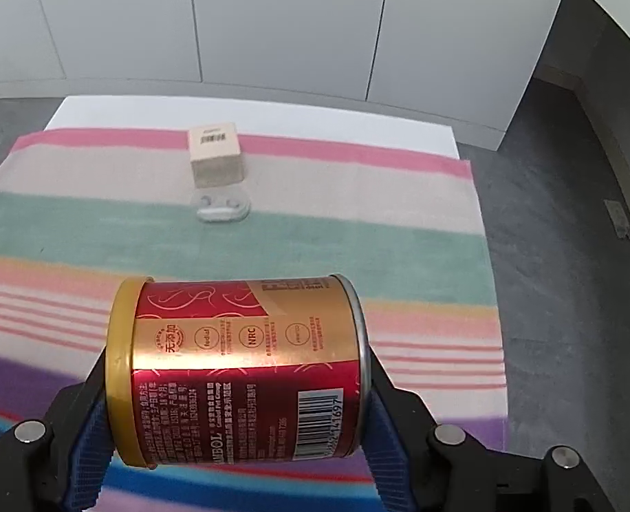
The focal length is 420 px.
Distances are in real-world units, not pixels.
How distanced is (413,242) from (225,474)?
282 mm

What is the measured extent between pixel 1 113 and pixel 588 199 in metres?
2.006

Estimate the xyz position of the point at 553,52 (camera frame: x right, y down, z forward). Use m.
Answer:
(1.047, -0.814, 1.426)

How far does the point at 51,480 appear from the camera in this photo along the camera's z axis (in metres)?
0.057

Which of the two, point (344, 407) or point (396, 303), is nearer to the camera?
point (344, 407)

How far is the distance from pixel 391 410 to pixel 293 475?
0.827 feet

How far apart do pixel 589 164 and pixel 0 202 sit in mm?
1657

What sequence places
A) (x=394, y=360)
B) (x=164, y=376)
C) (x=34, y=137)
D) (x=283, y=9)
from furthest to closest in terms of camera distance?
(x=283, y=9)
(x=34, y=137)
(x=394, y=360)
(x=164, y=376)

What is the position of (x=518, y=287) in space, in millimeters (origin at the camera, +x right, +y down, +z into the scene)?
(512, 80, 969)

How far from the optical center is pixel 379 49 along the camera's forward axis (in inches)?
38.92

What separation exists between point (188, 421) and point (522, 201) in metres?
1.232

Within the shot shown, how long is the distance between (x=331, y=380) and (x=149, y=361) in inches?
1.56

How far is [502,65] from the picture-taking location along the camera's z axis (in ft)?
3.195

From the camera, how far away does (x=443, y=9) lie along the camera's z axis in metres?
0.867

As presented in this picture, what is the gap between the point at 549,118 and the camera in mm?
1383

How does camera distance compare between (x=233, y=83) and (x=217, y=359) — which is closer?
(x=217, y=359)

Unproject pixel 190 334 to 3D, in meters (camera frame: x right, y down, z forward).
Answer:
(-0.027, 0.018, 0.089)

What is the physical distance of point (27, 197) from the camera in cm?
40.1

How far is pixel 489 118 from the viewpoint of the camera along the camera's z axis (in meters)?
1.131

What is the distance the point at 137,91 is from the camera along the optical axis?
114.1 cm

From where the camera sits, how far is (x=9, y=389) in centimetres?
29.1

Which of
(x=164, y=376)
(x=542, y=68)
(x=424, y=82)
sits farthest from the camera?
(x=542, y=68)

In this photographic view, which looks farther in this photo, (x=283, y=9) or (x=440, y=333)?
(x=283, y=9)
